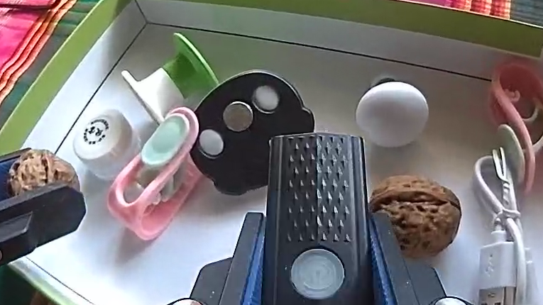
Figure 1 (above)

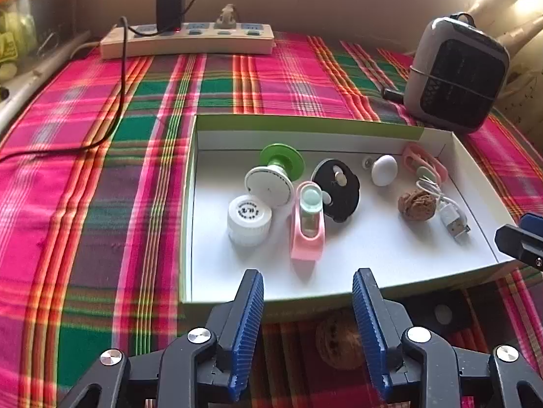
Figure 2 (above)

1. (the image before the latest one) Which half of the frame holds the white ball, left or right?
right
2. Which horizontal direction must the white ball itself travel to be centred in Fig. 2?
left
